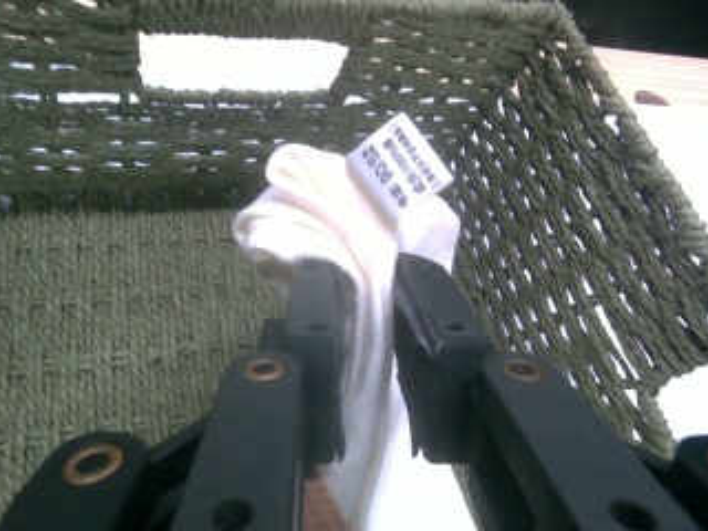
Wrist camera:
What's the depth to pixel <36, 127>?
About 17.5 cm

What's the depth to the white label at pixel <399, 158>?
About 10.9 cm

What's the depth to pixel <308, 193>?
About 11.1 cm

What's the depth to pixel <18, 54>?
About 15.2 cm

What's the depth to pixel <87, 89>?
About 17.0 cm

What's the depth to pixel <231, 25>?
About 16.4 cm

